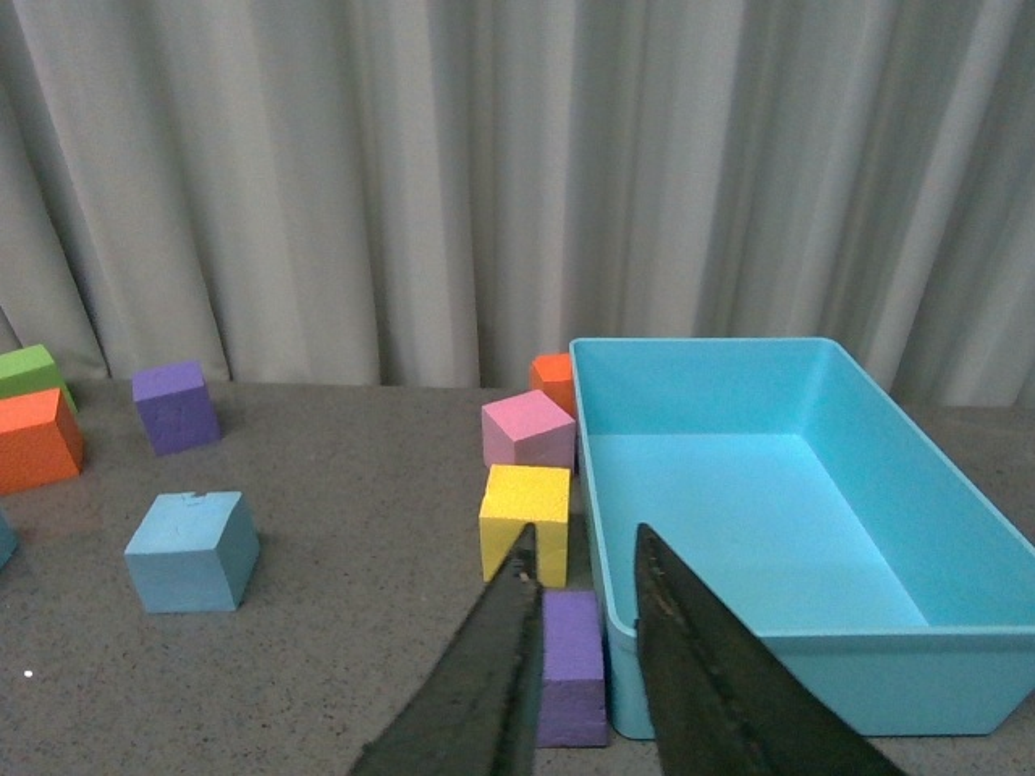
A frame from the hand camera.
The span of the blue block at x=191, y=553 from edge to edge is 8.8 cm.
The yellow block at x=523, y=493 lies at a distance from the blue block at x=191, y=553 of about 22.0 cm.
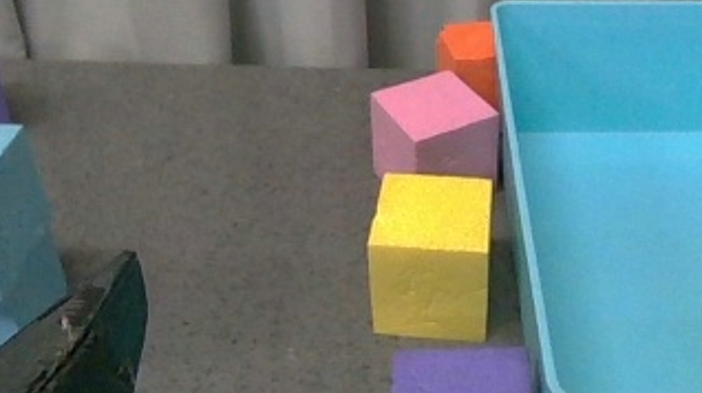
The span of the yellow block at x=427, y=246 from edge to edge is 5.9 cm.
